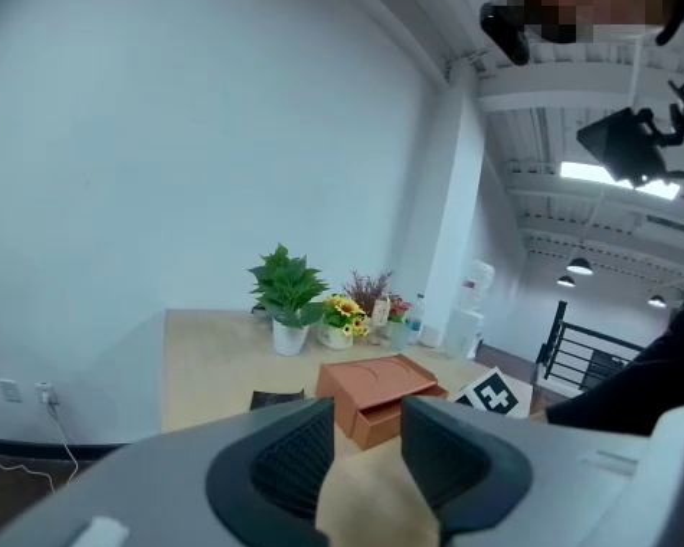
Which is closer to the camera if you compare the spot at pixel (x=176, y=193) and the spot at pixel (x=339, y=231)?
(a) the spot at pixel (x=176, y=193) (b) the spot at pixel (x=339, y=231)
(a) the spot at pixel (x=176, y=193)
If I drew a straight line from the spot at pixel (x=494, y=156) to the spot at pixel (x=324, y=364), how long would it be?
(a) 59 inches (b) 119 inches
(b) 119 inches
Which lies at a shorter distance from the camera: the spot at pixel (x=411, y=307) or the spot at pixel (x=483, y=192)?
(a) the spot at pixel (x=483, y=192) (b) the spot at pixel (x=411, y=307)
(b) the spot at pixel (x=411, y=307)
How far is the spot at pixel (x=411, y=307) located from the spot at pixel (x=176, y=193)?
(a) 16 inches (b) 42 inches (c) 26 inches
(b) 42 inches
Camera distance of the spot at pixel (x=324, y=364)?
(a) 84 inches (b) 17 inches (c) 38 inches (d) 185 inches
(b) 17 inches
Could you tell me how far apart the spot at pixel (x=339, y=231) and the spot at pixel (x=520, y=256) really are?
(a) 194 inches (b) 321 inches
(a) 194 inches
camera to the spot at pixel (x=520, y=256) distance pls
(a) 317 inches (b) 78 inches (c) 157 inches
(c) 157 inches
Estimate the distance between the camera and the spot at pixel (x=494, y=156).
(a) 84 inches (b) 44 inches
(a) 84 inches
